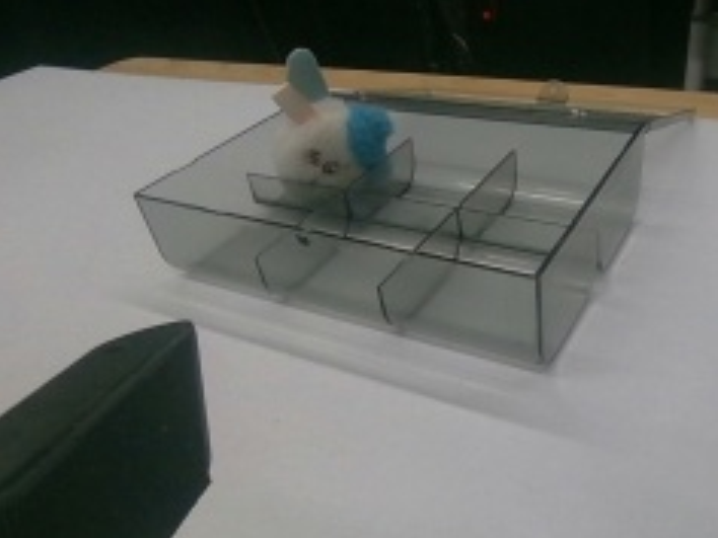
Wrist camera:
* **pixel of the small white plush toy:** (320,135)
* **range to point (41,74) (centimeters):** 70.4
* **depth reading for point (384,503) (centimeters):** 19.0
